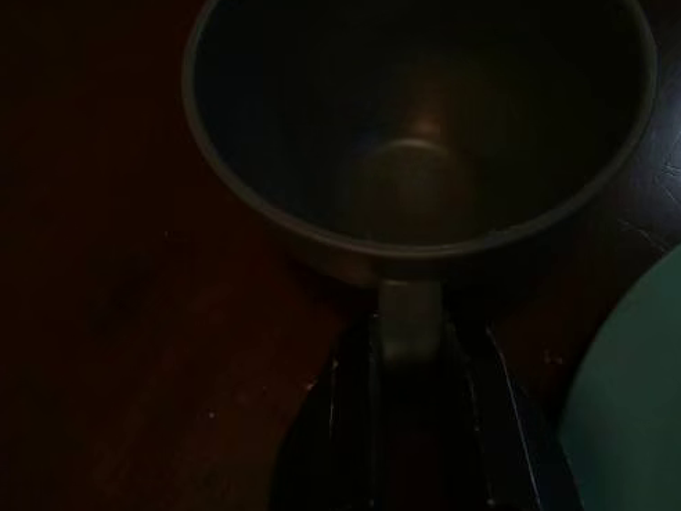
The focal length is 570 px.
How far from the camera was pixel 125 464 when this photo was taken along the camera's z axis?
13.8 centimetres

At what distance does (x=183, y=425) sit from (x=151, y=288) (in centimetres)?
4.0

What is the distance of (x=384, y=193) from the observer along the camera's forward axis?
160 millimetres

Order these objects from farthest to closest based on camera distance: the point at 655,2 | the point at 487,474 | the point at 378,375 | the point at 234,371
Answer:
the point at 655,2 → the point at 234,371 → the point at 378,375 → the point at 487,474

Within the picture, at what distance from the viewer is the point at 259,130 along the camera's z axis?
131 millimetres

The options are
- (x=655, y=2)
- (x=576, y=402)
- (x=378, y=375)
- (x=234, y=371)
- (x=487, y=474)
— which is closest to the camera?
(x=487, y=474)

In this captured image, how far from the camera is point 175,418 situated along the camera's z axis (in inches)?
5.59

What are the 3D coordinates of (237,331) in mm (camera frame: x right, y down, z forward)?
(-27, 20, 151)

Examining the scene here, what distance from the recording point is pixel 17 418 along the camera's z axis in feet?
0.476

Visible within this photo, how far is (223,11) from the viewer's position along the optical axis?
0.117 meters

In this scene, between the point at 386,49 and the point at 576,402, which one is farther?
the point at 386,49

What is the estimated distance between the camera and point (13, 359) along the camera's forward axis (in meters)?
0.153

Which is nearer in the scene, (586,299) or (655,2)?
(586,299)

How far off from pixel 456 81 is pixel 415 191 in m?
0.032

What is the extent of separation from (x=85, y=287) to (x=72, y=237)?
1.7 cm

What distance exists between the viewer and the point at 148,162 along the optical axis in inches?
7.00

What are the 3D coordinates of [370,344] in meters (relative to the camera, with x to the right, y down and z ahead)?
(0.005, 0.015, 0.096)

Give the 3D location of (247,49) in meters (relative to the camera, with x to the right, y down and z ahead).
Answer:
(-0.020, -0.046, 0.126)

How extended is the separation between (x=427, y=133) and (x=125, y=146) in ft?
0.309

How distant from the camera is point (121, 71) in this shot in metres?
0.195

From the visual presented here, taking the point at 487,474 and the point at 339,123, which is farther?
the point at 339,123

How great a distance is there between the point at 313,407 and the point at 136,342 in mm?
85

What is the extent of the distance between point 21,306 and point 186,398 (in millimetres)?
56
